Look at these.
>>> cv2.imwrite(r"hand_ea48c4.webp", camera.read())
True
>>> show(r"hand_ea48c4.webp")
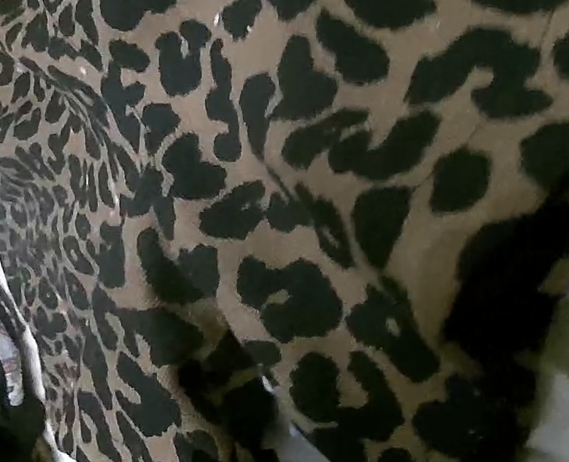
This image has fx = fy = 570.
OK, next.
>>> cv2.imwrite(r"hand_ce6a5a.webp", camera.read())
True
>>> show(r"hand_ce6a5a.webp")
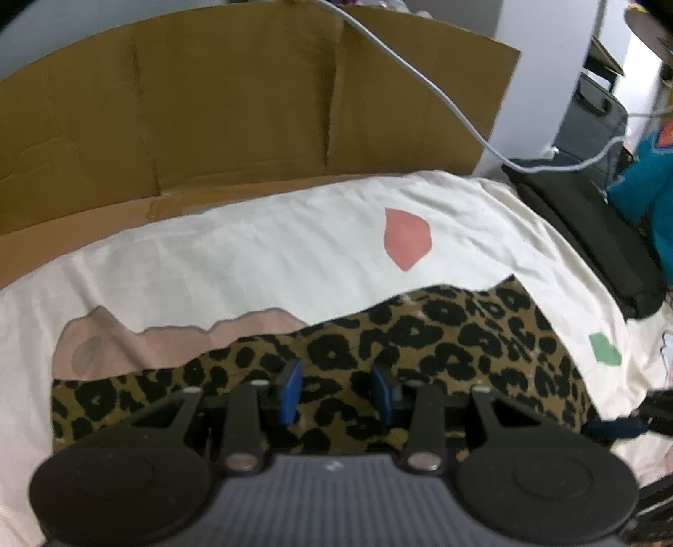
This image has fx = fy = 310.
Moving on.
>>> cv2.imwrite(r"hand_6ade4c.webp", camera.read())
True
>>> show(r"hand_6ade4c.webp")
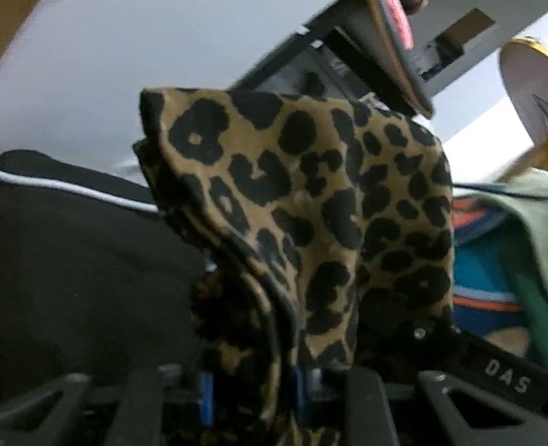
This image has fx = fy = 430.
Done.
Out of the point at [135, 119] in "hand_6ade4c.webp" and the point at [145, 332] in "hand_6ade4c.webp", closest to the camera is the point at [145, 332] in "hand_6ade4c.webp".
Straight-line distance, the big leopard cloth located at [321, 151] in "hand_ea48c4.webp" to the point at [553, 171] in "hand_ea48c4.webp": 4.8 cm.
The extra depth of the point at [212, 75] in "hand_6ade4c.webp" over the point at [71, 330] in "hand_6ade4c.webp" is 12.6 cm.
